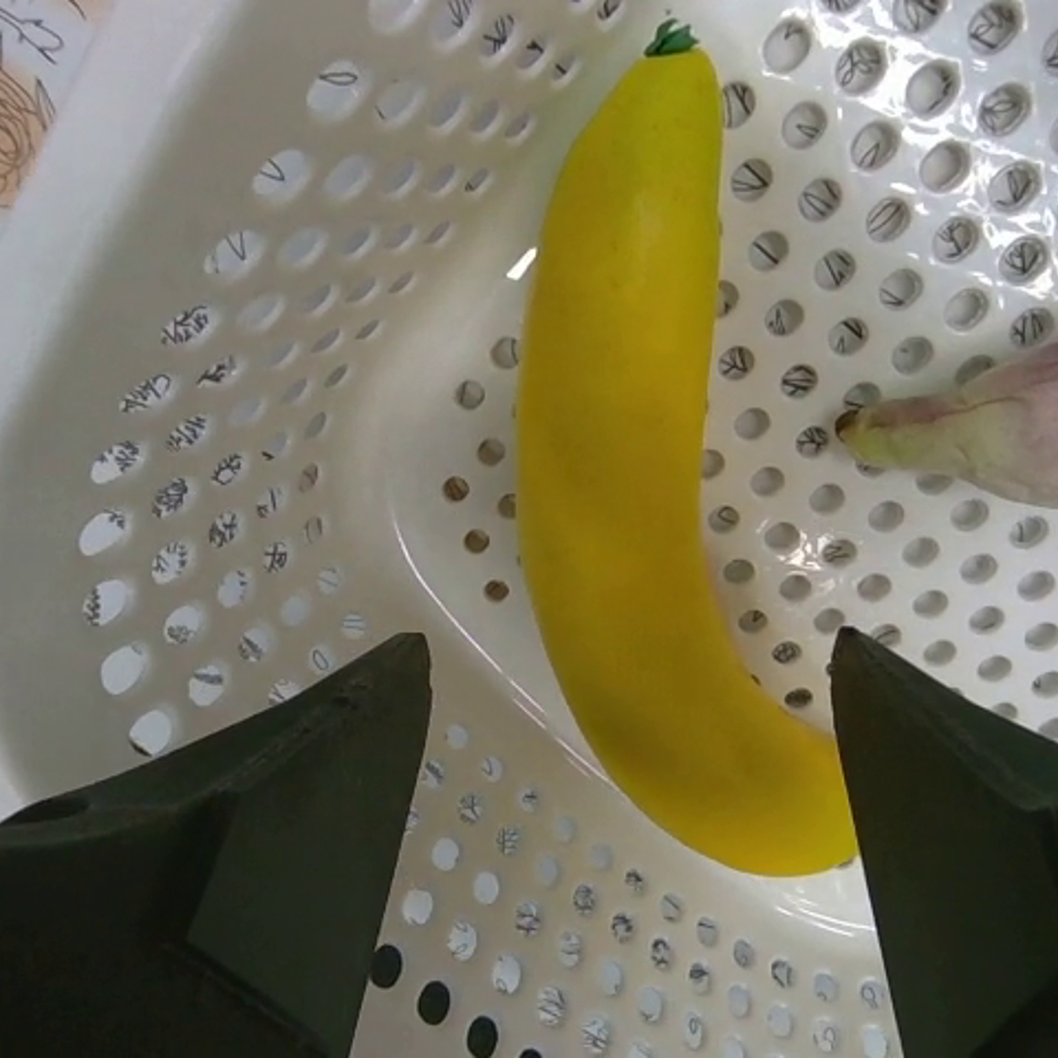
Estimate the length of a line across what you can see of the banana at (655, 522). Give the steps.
Actual span: about 13.5 cm
Edges: (584, 128), (717, 861)
Apparent span = sqrt((717 - 584)^2 + (861 - 128)^2) = 745 px
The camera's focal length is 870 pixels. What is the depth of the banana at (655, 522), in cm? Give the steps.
Distance from the camera = focal length * actual span / apparent span = 870 * 13.5 / 745 = 15.8 cm
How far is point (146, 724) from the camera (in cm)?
13.4
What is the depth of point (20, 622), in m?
0.111
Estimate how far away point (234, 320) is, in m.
0.112
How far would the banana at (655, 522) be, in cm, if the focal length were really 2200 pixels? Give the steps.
Distance from the camera = focal length * actual span / apparent span = 2200 * 13.5 / 745 = 39.9 cm
